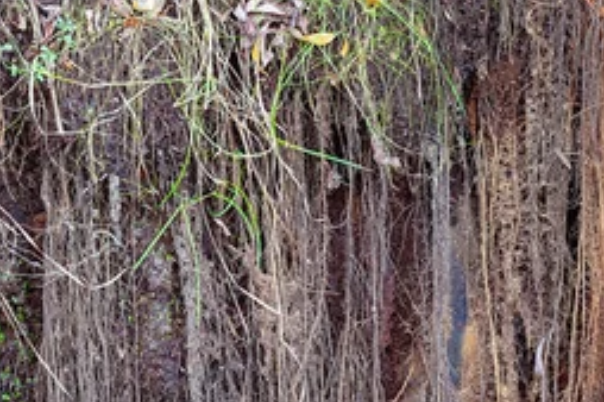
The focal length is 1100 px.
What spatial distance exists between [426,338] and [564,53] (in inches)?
32.3

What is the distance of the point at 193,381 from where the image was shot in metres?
2.79

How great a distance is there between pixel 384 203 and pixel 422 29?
451 millimetres

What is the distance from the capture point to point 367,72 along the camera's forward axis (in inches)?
106

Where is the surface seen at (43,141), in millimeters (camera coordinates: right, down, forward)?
(-650, -150, 2744)

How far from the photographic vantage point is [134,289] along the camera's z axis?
2787 mm

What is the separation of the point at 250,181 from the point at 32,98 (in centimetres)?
58

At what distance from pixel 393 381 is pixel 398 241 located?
0.37 m

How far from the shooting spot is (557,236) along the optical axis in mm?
2852

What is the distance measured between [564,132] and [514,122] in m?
0.13

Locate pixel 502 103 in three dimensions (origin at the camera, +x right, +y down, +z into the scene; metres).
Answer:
(0.52, -0.26, 2.87)

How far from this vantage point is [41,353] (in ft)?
9.22

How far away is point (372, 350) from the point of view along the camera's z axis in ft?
9.43

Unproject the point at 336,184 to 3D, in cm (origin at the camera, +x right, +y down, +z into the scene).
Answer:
(9, -4, 278)

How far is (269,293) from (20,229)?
653 mm

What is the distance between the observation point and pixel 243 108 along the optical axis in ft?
8.75

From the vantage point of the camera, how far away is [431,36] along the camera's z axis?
8.98ft

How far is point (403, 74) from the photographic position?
2724 millimetres
